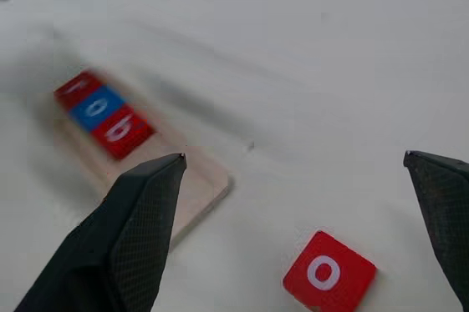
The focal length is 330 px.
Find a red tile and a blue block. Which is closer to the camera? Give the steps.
Red tile: at (329, 278), depth ≈ 15.3 cm
Blue block: at (103, 103), depth ≈ 23.1 cm
Depths: 15.3 < 23.1
Closer to the camera: red tile
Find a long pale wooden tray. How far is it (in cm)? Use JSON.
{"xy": [205, 186], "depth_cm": 20.5}
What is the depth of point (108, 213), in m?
0.07
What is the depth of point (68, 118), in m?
0.26
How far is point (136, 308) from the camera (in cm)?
6.6
